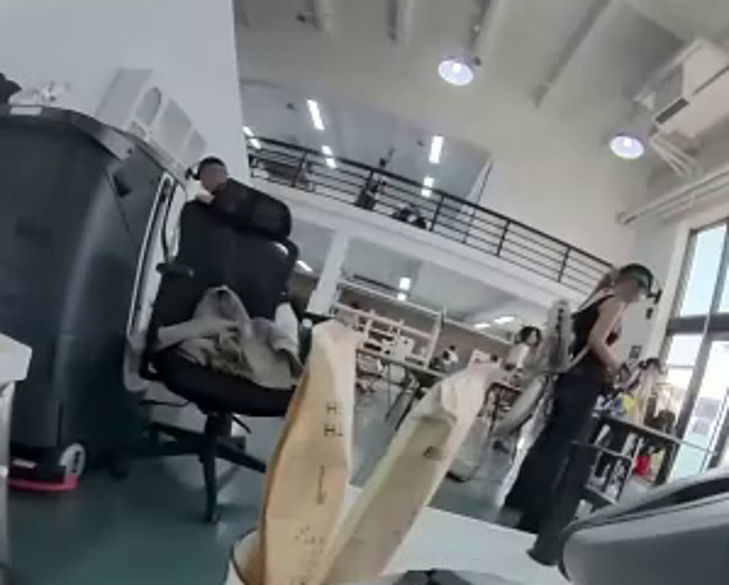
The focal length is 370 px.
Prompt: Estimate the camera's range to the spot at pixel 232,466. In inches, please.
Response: 57.4 in

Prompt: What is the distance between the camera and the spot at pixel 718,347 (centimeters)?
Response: 363.5 cm

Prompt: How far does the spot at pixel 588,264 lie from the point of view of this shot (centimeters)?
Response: 585.8 cm

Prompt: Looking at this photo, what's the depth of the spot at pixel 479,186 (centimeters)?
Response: 626.0 cm

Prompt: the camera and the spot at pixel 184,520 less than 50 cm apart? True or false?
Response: false

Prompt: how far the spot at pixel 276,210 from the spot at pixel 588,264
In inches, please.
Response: 236.0 in

